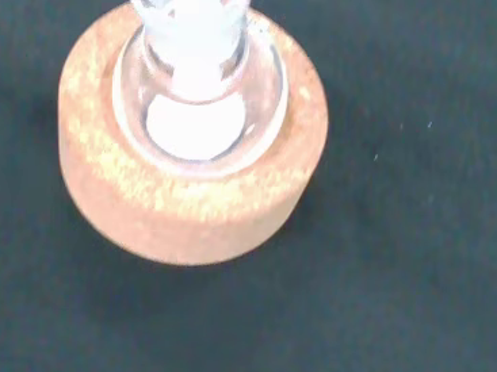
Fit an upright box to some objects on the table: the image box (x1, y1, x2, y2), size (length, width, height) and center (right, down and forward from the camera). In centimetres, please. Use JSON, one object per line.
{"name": "round cork stand", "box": [58, 4, 328, 265], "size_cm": [7.6, 7.0, 3.0], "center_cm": [-1.7, -1.3, 24.6]}

